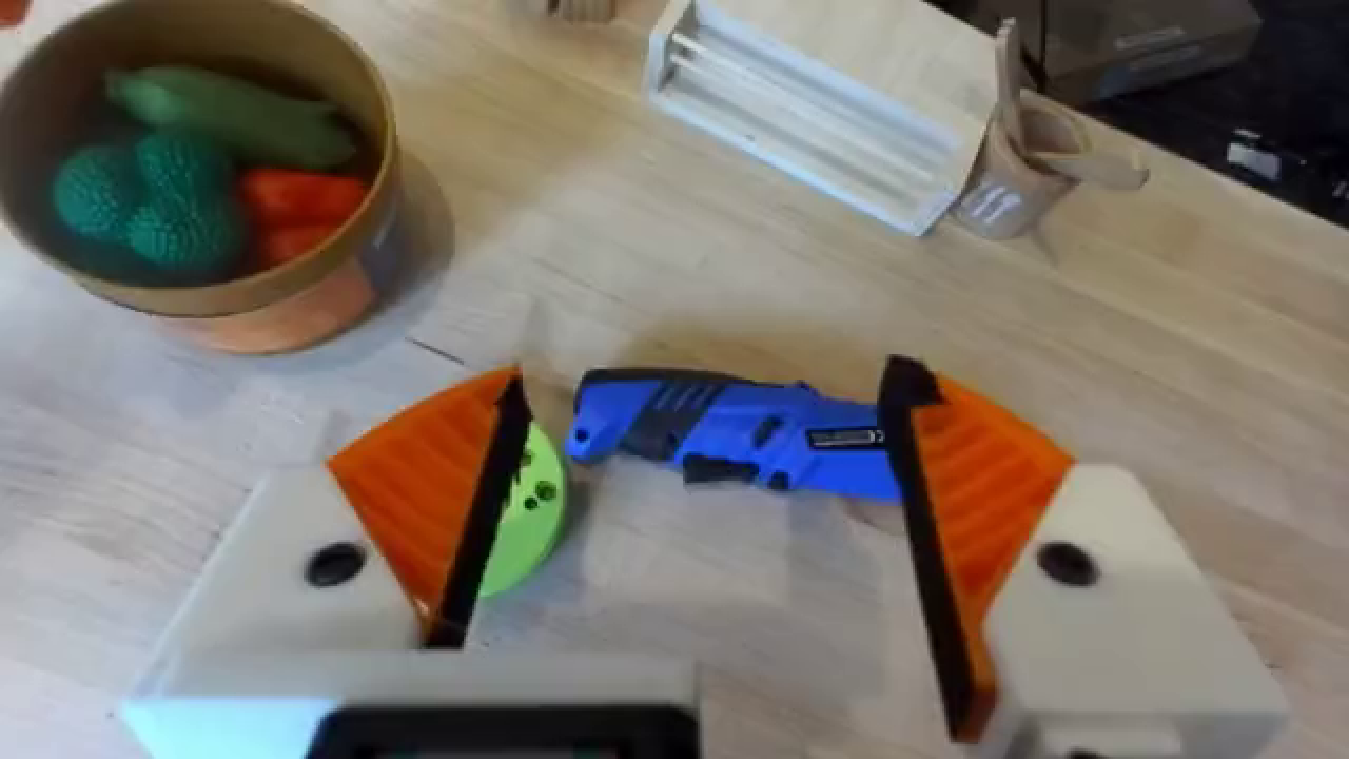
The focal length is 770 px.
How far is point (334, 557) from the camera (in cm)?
12.1
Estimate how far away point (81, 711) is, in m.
0.306
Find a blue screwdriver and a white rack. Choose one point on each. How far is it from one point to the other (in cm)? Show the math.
Blue screwdriver: at (736, 431), depth ≈ 35.2 cm
White rack: at (812, 106), depth ≈ 44.2 cm
Offset across the image ≈ 18.6 cm
Depth offset = 44.2 - 35.2 = 9.0 cm
Total distance = √(offset across the image² + depth offset²) = √(18.6² + 9.0²) = 20.7 cm
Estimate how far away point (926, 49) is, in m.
0.448
